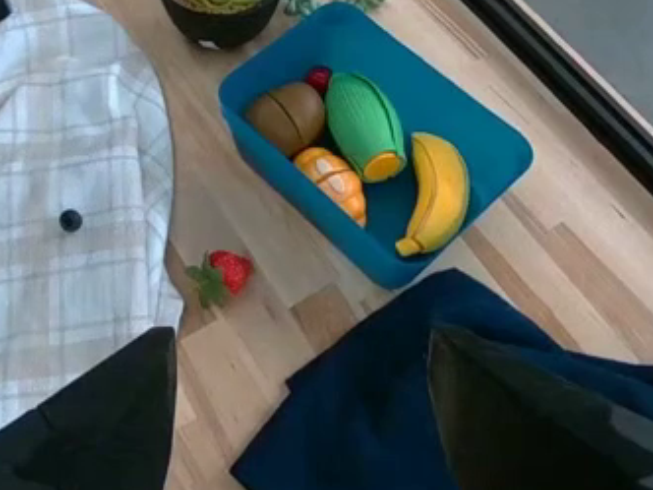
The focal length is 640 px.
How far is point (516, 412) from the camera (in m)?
0.077
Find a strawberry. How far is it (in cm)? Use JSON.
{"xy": [227, 272], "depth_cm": 42.1}
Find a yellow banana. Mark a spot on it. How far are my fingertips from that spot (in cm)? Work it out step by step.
Where the fingertips would meet: at (312, 352), depth ≈ 10.9 cm
Yellow banana: at (439, 189), depth ≈ 43.7 cm
Forward = object depth − fingertip depth = 43.7 − 10.9 = 32.8 cm
Right of the fingertips ≈ 11.8 cm
Down from the fingertips ≈ -5.5 cm
Total distance = √(forward² + right² + down²) = √(32.8² + 11.8² + (-5.5)²) = 35.3 cm
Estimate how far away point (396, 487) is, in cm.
38.4
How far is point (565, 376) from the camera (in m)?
0.387
